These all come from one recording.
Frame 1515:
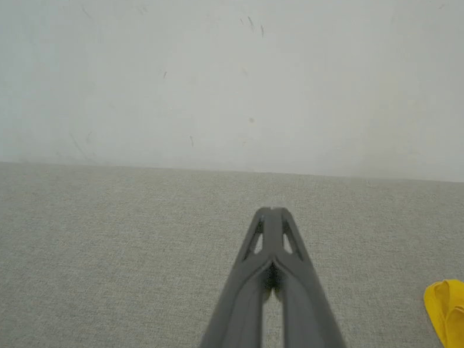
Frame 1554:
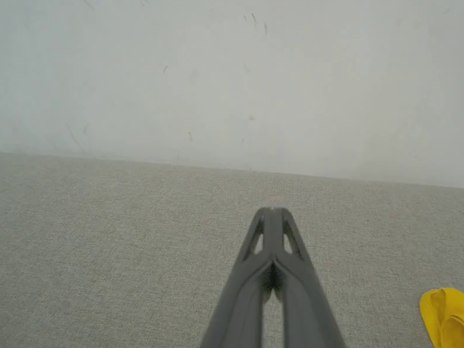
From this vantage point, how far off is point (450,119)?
466 mm.

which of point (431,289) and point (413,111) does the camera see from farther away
Point (413,111).

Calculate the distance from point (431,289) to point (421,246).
61 mm.

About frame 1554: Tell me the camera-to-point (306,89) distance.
506 mm.

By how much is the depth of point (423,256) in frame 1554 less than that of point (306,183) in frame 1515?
133 mm.

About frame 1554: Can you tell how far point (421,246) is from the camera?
292 mm.

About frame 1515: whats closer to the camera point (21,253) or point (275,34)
Point (21,253).

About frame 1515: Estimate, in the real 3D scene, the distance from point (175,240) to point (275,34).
363 mm.

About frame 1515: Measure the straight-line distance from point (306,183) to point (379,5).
296 mm.

